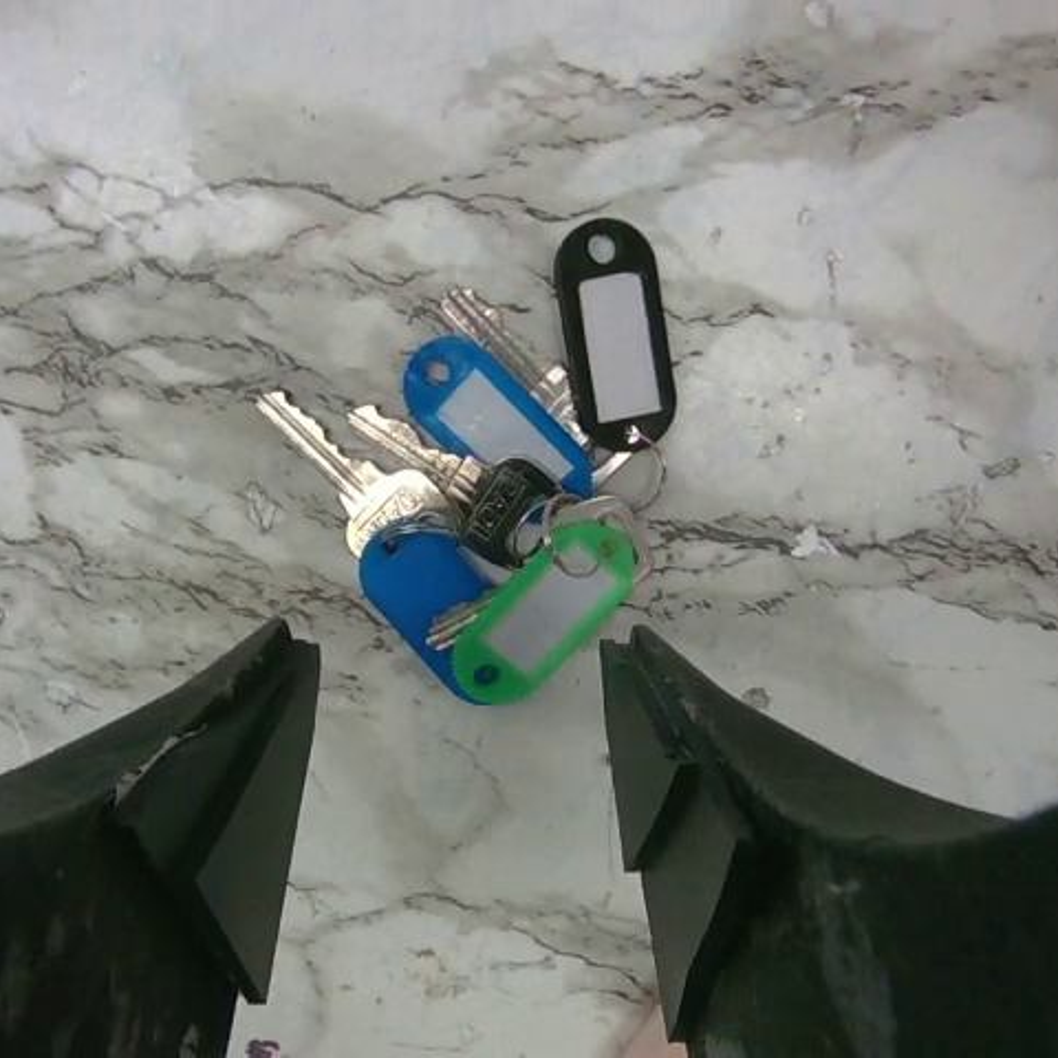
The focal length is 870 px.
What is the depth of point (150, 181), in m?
0.185
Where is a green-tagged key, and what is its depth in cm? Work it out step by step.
Pixel: (547, 611)
Opposite edges: (470, 692), (618, 532)
Apparent span = sqrt((618 - 470)^2 + (692 - 532)^2) = 218 px
True span: about 4.8 cm
Depth = focal length * true span / apparent span = 870 * 4.8 / 218 = 19.2 cm
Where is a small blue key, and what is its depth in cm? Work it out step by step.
Pixel: (470, 402)
Opposite edges: (472, 455), (530, 397)
Apparent span = sqrt((530 - 472)^2 + (455 - 397)^2) = 82 px
True span: about 1.8 cm
Depth = focal length * true span / apparent span = 870 * 1.8 / 82 = 19.1 cm
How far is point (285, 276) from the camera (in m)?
0.187
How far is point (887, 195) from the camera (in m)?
0.178
